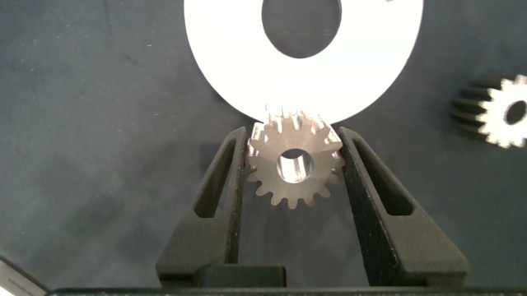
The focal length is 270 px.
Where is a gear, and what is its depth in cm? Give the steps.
Pixel: (489, 113)
Edges: (490, 79), (490, 142)
Span in pixels = 142 - 79 = 63 px
True span: about 3.9 cm
Depth = focal length * true span / span in pixels = 270 * 3.9 / 63 = 16.7 cm
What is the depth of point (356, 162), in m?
0.10
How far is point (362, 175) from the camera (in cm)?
9.1
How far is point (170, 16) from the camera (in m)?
0.17
